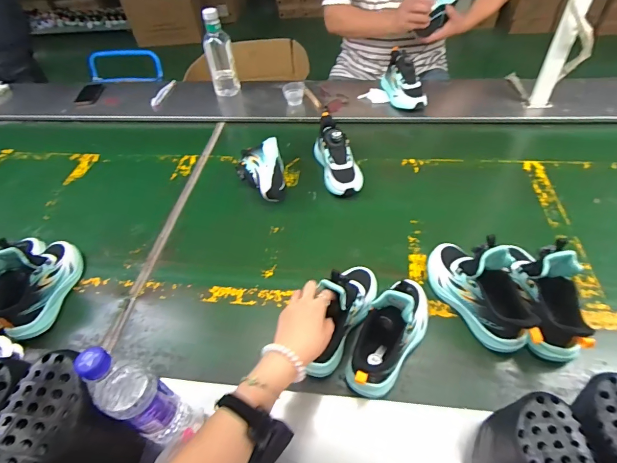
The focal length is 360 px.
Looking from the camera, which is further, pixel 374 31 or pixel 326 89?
pixel 374 31

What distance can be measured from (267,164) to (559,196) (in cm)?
66.7

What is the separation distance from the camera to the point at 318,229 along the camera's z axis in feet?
2.568

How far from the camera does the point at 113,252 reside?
765 mm

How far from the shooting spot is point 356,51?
1312mm

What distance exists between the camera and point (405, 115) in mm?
1075

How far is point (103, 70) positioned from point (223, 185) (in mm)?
1403

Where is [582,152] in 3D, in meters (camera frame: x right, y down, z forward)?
(0.779, -0.227, 1.030)

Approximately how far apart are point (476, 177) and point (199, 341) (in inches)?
28.66

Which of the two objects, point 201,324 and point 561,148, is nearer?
point 201,324

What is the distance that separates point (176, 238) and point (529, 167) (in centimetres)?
85.2

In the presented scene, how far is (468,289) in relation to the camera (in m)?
0.586

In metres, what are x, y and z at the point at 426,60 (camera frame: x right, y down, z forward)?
(0.418, -0.610, 1.282)

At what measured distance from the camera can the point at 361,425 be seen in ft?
1.793

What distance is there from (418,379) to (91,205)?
0.796 m

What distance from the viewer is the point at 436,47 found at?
1.264 meters

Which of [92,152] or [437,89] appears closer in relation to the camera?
[92,152]

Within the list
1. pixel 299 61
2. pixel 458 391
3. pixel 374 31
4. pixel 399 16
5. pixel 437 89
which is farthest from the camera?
pixel 299 61

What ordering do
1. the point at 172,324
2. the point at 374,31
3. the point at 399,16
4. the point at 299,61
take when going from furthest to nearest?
the point at 299,61, the point at 374,31, the point at 399,16, the point at 172,324

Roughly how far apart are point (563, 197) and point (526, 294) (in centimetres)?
37.3

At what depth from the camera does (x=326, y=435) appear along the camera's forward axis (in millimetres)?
527

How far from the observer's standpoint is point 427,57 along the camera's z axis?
4.181 feet

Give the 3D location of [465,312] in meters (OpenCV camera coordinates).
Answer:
(0.264, 0.136, 0.606)
